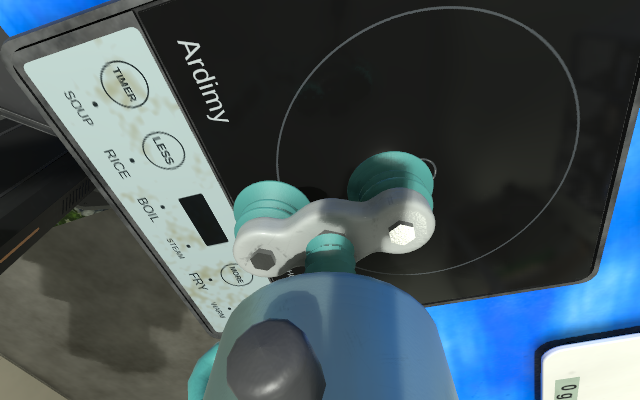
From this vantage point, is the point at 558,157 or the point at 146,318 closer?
the point at 558,157

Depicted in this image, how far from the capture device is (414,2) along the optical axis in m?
0.167

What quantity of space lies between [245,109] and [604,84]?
0.204 meters

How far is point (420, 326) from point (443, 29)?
0.535 feet

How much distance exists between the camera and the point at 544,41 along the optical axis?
175mm

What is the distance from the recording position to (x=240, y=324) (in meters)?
0.066

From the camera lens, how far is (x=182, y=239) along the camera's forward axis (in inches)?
10.14

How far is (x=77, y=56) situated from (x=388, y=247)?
197 mm

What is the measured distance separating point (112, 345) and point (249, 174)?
6.283 ft

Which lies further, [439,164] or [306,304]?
[439,164]

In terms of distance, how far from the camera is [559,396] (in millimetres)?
375

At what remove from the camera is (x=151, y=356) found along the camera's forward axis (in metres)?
1.726

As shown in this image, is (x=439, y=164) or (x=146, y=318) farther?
(x=146, y=318)

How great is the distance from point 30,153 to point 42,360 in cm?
168.8

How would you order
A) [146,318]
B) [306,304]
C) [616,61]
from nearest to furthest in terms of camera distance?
1. [306,304]
2. [616,61]
3. [146,318]

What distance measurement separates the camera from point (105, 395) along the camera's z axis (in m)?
1.967

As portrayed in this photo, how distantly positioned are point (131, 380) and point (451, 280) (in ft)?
7.156

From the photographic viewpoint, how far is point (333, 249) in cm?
10.1

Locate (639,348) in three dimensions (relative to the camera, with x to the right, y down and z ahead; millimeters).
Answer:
(308, 143, 322)

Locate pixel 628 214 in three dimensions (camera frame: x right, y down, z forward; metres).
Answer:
(0.238, 0.011, 0.257)

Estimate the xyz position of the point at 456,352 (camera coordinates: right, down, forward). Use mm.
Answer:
(149, 166, 364)

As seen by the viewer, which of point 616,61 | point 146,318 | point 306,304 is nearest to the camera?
point 306,304

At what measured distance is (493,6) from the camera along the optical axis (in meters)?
0.167
